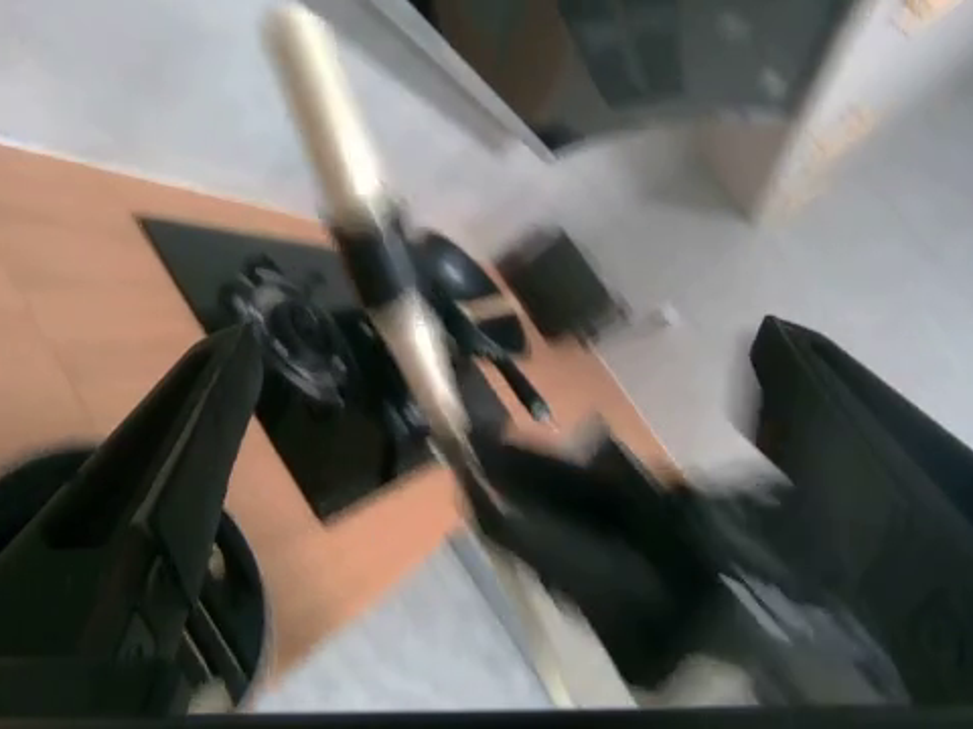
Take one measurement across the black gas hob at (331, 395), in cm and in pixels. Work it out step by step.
Real span ≈ 38.0 cm
Edge pixels: (234, 233), (386, 485)
Span in pixels = √((386 - 234)² + (485 - 233)²) = 294 px
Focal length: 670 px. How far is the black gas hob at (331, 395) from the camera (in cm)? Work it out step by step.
Depth = focal length × real span / span in pixels = 670 × 38.0 / 294 = 86.6 cm
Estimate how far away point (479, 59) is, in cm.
88.9
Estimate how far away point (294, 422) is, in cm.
72.2
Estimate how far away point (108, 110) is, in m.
0.698
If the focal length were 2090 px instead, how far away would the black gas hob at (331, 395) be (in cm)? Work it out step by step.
Depth = focal length × real span / span in pixels = 2090 × 38.0 / 294 = 270.1 cm
